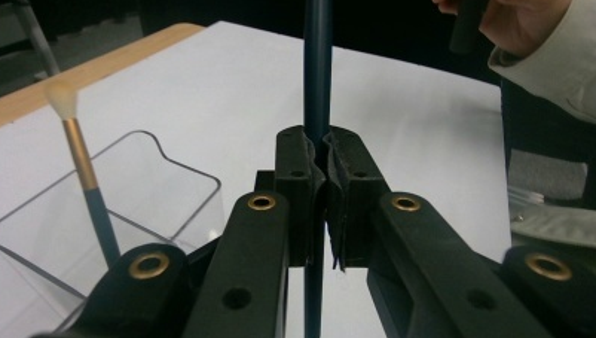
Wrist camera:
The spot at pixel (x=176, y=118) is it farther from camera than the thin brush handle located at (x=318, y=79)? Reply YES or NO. YES.
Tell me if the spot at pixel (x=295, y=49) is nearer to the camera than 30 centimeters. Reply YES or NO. NO.
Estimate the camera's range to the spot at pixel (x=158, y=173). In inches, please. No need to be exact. 8 inches.
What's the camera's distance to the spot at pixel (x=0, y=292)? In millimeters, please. 209 millimeters.
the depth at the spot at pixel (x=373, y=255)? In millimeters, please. 82 millimeters.
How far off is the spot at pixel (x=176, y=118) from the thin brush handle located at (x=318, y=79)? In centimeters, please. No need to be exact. 32 centimeters.
